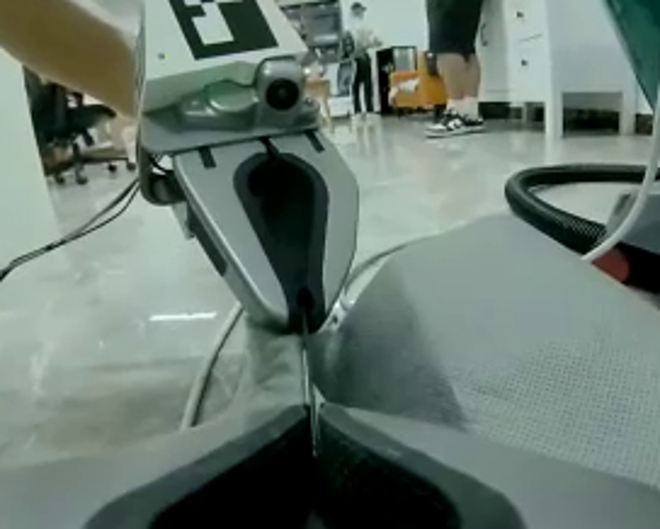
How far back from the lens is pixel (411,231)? 51.7 centimeters
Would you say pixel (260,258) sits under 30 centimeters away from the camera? yes
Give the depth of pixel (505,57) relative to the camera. 149.3 centimeters
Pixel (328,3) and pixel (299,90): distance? 549.2 centimeters
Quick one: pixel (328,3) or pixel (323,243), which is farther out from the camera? pixel (328,3)
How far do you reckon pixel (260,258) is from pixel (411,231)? 38.3 centimeters
